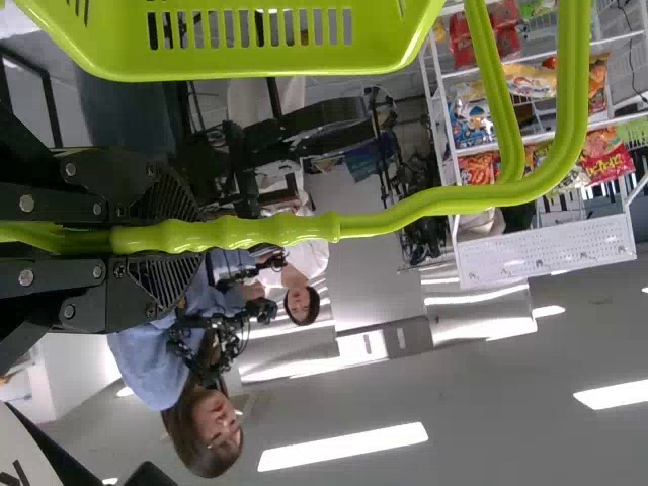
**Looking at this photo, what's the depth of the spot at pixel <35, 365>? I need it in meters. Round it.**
It's about 3.67 m away.

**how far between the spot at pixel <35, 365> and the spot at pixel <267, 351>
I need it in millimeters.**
They're about 2150 mm apart.

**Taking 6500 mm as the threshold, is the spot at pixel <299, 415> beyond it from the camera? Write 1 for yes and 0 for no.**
0

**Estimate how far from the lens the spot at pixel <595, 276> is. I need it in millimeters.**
Its depth is about 6483 mm.

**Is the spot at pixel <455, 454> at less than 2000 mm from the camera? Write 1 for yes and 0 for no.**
0

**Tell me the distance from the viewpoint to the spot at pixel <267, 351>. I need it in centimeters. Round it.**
The spot at pixel <267, 351> sits about 389 cm away.

